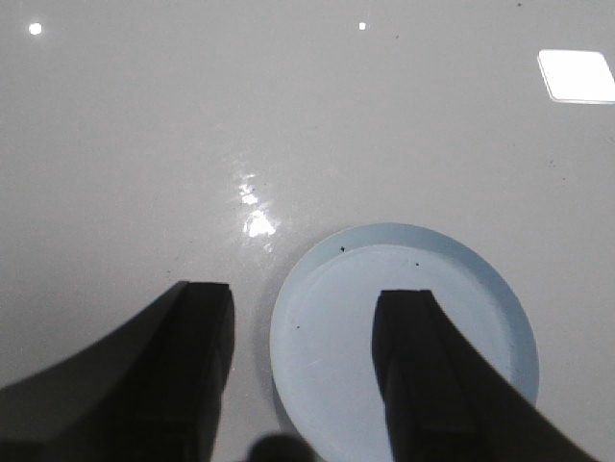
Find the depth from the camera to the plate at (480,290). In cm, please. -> 37.1
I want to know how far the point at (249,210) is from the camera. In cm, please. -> 39.8
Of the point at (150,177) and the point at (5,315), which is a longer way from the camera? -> point at (150,177)
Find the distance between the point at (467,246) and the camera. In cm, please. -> 36.6
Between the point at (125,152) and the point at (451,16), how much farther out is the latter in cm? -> 12.0
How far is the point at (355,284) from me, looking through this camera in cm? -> 36.9
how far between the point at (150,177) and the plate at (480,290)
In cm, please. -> 29.0
